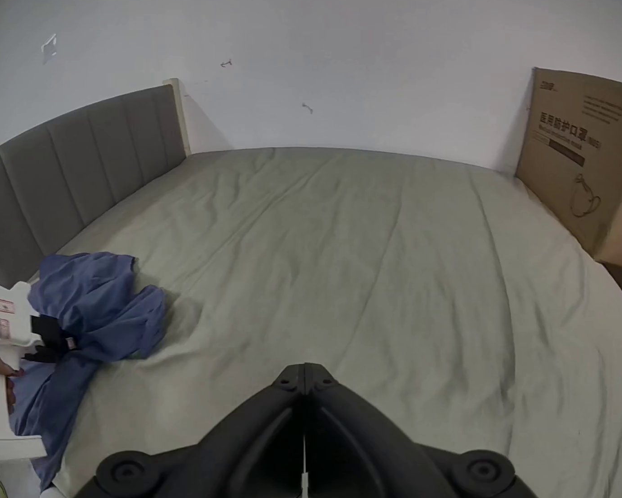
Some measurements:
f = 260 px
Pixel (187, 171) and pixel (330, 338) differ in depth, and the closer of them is pixel (330, 338).
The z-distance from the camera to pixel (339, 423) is 6.6 centimetres.
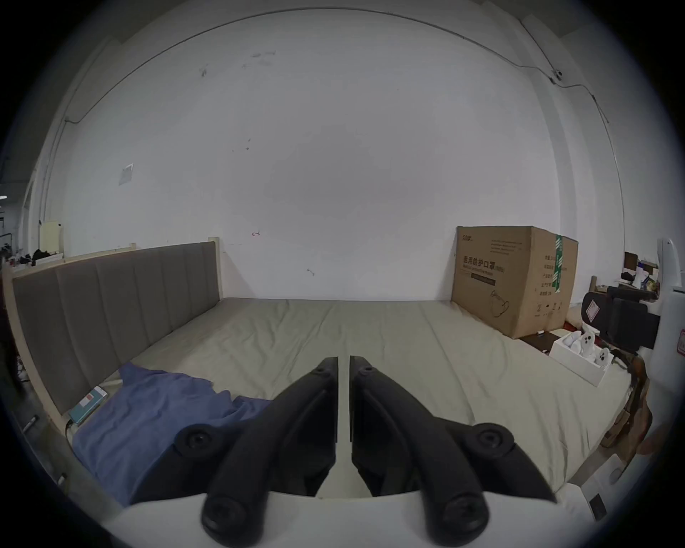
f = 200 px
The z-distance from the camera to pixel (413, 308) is 107.1 centimetres.
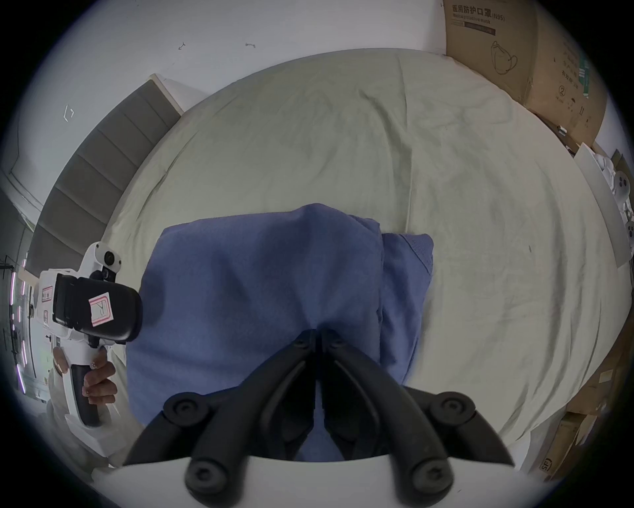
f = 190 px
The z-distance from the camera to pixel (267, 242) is 13.3 centimetres.
